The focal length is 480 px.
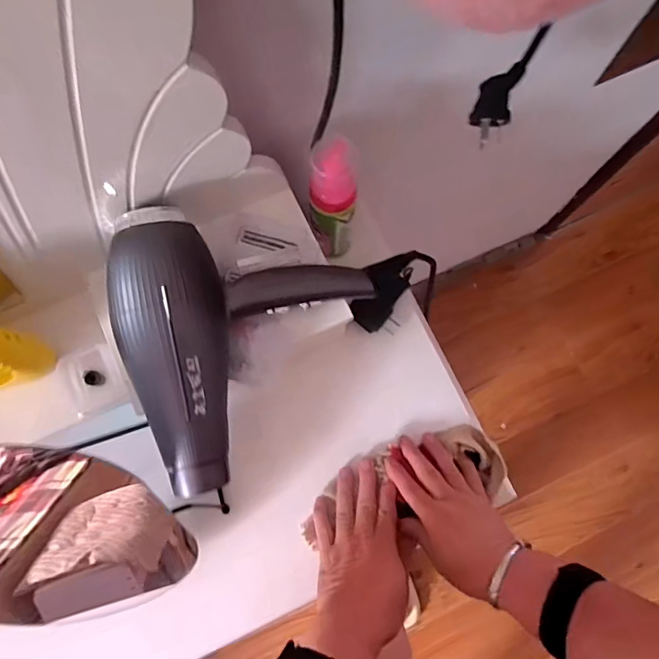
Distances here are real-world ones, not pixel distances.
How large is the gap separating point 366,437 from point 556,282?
801 millimetres

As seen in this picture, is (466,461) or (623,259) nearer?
(466,461)

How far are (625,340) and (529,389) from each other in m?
0.23

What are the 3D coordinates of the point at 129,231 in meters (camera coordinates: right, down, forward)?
(-0.144, -0.070, 0.347)

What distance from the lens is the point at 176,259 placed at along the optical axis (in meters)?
0.35

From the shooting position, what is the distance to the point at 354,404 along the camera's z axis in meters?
0.54

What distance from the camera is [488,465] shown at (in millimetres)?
499

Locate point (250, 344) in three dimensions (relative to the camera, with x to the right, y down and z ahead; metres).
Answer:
(-0.067, 0.013, 0.410)

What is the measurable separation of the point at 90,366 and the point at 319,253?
0.22 metres

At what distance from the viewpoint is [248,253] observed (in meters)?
0.43

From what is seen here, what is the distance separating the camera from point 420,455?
496mm

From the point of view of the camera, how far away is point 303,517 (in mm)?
509

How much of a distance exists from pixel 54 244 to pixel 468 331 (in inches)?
38.31

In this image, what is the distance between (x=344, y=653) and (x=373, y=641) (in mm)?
27

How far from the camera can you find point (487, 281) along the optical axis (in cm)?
113.9

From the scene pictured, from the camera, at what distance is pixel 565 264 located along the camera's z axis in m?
1.12

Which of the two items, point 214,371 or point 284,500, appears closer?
point 214,371

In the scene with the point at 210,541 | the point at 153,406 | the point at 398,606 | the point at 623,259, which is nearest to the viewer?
the point at 153,406

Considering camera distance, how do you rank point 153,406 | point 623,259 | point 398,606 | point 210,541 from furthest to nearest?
point 623,259 > point 210,541 > point 398,606 > point 153,406

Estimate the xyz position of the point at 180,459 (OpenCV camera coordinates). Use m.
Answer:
(-0.108, 0.094, 0.347)

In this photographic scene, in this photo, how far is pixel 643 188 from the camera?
1055mm

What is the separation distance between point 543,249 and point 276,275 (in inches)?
36.55

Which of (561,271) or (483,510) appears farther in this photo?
(561,271)
